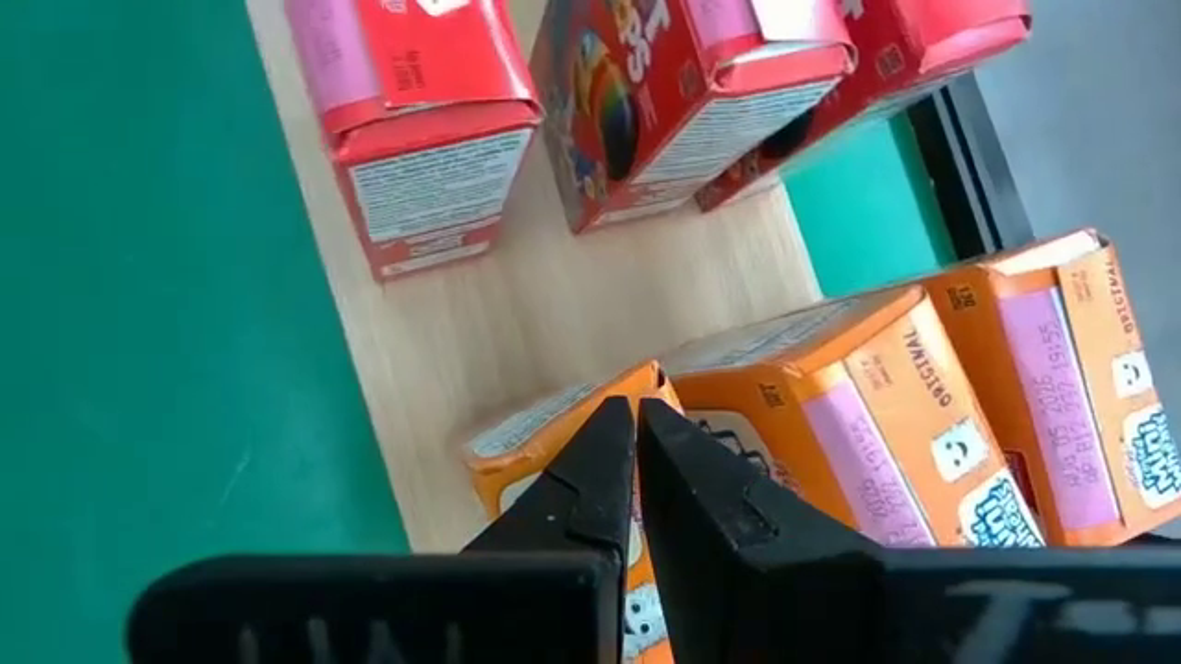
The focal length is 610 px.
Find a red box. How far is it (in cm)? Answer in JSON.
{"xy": [416, 74], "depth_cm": 10.9}
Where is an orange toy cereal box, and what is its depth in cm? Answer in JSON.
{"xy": [1036, 307], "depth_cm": 13.6}
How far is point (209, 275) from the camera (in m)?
0.250
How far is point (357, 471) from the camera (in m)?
0.254
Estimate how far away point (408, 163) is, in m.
0.119
